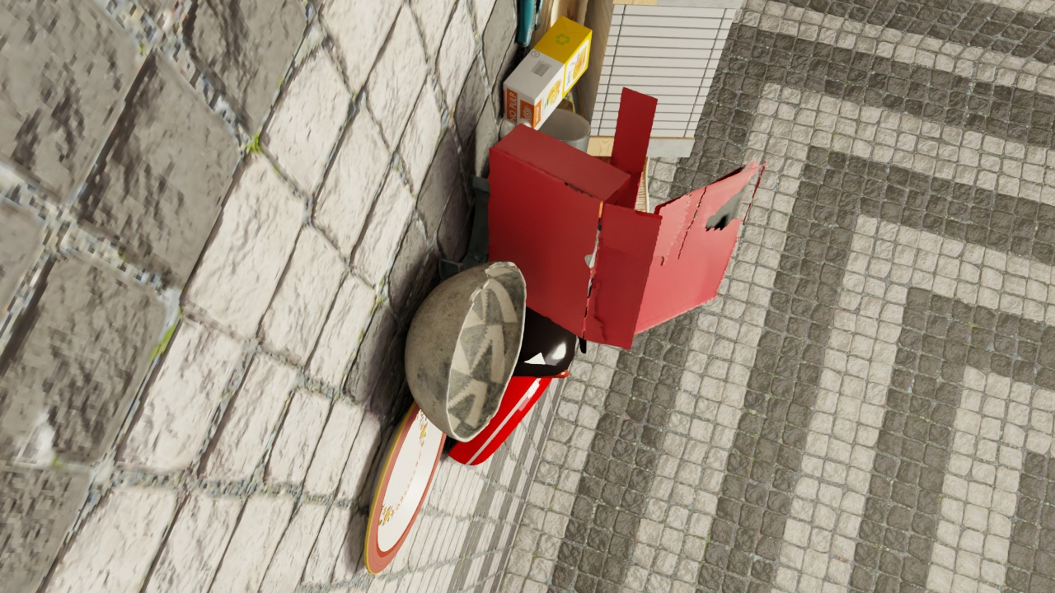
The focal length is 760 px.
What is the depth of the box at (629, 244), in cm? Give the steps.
Edge pixels: (490, 166), (765, 166)
Actual span ≈ 28.0 cm
Span in the image = 765 − 490 = 275 px
Depth = focal length × actual span / span in the image = 760 × 28.0 / 275 = 77.4 cm
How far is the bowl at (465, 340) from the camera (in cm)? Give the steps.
Edge pixels: (498, 261), (452, 439)
Actual span ≈ 18.2 cm
Span in the image = √((498 − 452)² + (439 − 261)²) = 184 px
Depth = focal length × actual span / span in the image = 760 × 18.2 / 184 = 75.2 cm
